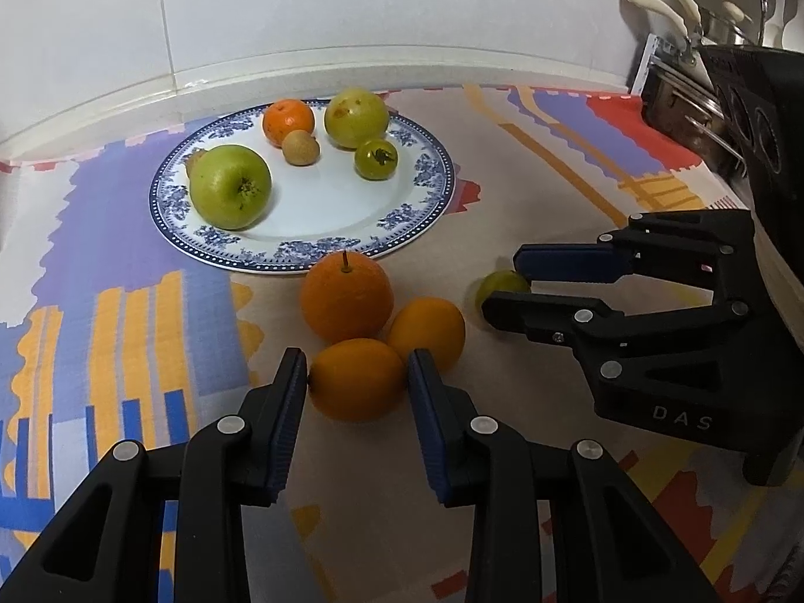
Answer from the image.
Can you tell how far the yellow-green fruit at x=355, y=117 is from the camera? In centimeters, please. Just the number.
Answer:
24.7
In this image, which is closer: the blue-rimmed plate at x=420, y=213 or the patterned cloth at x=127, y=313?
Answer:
patterned cloth
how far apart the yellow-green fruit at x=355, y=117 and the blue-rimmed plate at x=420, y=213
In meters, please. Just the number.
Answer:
0.094
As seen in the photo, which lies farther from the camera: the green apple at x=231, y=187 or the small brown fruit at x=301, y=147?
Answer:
small brown fruit
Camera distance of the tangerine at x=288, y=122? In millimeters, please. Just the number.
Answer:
256
